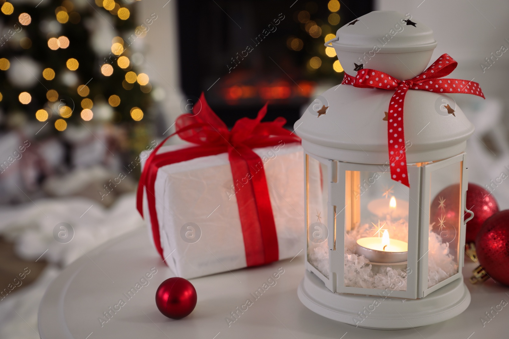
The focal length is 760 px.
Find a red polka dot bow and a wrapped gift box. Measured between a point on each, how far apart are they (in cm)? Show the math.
Red polka dot bow: pixel (398, 101), depth ≈ 51.7 cm
Wrapped gift box: pixel (217, 209), depth ≈ 62.4 cm
Gap across the image ≈ 15.2 cm
Depth gap = 62.4 - 51.7 = 10.7 cm
Distance = √(gap across the image² + depth gap²) = √(15.2² + 10.7²) = 18.6 cm
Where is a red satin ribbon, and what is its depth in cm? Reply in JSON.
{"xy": [240, 167], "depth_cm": 62.4}
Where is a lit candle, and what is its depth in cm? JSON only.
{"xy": [383, 249], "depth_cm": 55.7}
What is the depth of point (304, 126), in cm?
54.9
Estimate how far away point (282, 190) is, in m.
0.645
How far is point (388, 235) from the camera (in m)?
0.565
